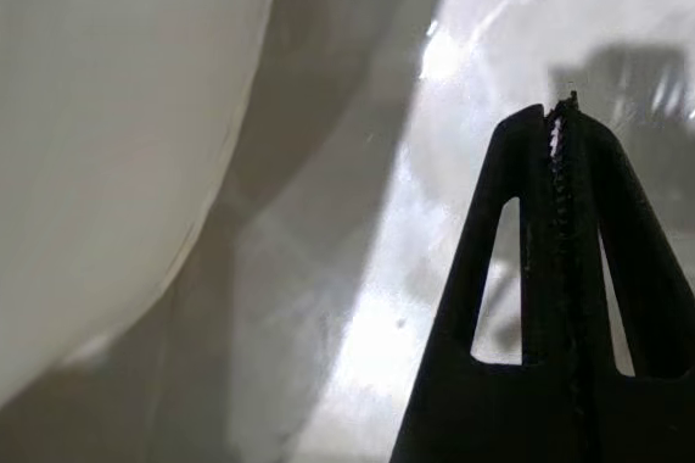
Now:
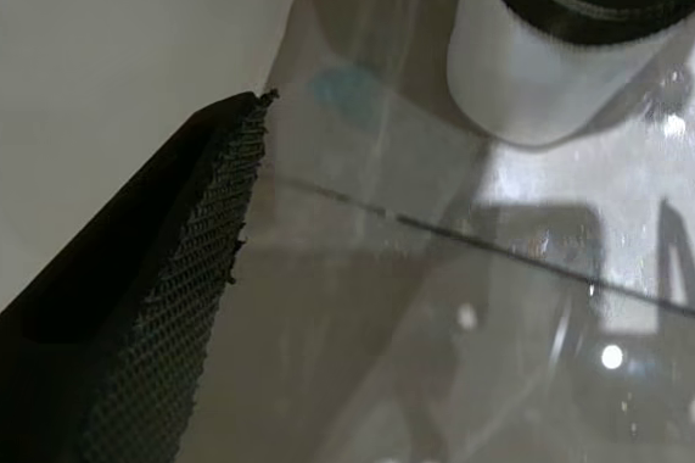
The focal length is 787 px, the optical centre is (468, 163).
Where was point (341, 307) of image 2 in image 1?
out of view
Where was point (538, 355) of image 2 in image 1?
out of view
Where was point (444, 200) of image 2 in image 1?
out of view
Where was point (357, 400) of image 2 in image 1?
out of view
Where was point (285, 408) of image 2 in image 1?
out of view
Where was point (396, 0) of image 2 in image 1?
out of view
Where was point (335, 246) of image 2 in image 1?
out of view
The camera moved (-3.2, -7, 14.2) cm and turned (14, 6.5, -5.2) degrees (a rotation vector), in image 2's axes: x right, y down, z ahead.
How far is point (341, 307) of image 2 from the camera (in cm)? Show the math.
In image 1: out of view, so can't triangulate
Depth ≈ 25.3 cm
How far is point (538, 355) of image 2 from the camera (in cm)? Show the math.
In image 1: out of view, so can't triangulate
Depth ≈ 25.8 cm
